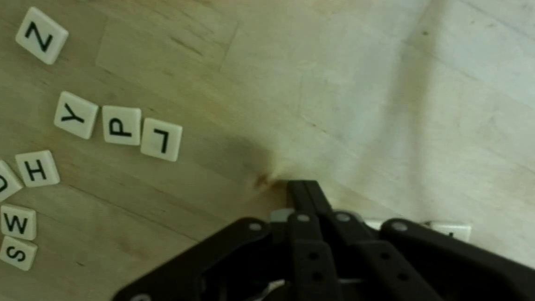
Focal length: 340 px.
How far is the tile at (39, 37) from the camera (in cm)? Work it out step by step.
Actual span ≈ 1.9 cm
Edge pixels: (29, 51), (53, 20)
Span in pixels = √((53 - 29)² + (51 - 20)²) = 39 px
Distance = focal length · actual span / span in pixels = 340 · 1.9 / 39 = 16.6 cm
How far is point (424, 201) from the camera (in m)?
0.172
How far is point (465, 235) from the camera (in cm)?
17.2
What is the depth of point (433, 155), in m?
0.164
